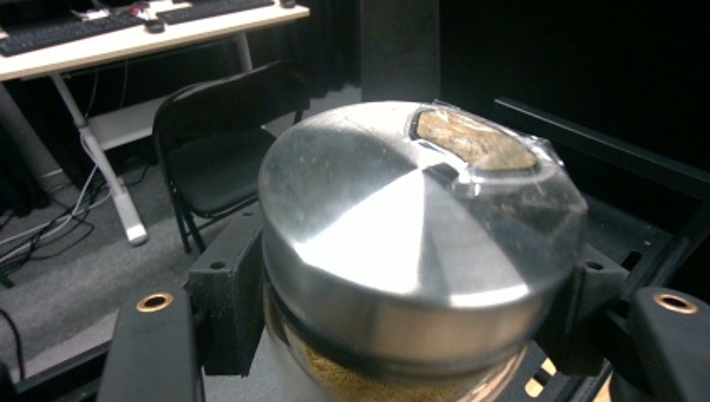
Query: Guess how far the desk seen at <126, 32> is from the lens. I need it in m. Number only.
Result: 1.331
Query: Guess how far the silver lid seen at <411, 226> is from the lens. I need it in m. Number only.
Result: 0.061
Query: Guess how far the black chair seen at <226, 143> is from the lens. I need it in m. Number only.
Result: 1.201
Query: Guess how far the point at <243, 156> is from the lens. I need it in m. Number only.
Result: 1.142
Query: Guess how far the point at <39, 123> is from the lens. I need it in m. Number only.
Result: 1.512
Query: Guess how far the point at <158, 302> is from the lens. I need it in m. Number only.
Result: 0.069
